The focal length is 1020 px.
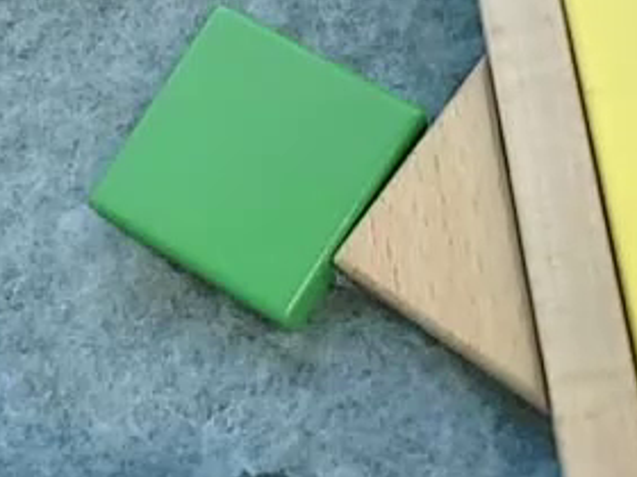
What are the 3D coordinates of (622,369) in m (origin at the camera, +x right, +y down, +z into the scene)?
(0.037, 0.016, 0.125)

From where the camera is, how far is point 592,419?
0.407 ft

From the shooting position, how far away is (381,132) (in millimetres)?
140

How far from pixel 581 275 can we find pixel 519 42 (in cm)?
3.2

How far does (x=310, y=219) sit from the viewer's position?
138 millimetres

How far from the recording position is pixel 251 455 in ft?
0.46

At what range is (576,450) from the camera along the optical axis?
0.12 m

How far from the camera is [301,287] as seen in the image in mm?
136

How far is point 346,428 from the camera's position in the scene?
0.14m

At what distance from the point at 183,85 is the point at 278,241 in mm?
28

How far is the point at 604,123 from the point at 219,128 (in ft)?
0.17

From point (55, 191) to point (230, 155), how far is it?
3.4 cm

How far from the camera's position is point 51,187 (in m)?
0.16

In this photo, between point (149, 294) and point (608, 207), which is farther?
point (149, 294)

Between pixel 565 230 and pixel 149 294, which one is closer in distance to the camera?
pixel 565 230

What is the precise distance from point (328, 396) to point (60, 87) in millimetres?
67

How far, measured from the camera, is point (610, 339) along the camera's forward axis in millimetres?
126

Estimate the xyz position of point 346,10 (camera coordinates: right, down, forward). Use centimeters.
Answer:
(0.4, -3.4, 15.8)

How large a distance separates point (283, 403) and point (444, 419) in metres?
0.02

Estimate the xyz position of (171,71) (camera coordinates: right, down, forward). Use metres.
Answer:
(-0.023, -0.026, 0.162)
